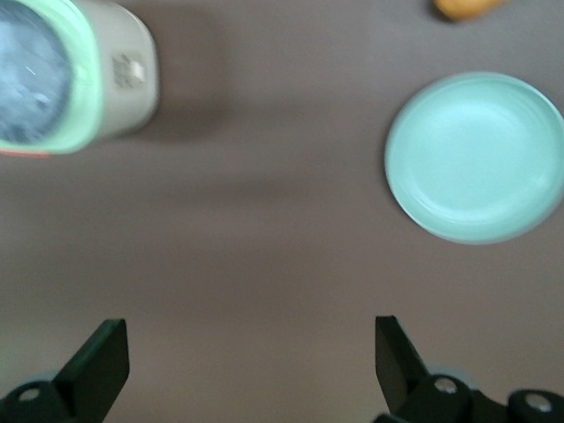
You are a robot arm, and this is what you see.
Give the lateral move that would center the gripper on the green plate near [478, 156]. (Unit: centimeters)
right: 23.8 centimeters
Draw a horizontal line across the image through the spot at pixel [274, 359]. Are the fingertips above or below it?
above
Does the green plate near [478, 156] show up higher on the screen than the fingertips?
yes
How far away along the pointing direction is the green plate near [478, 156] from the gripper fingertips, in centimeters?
34.1 centimeters
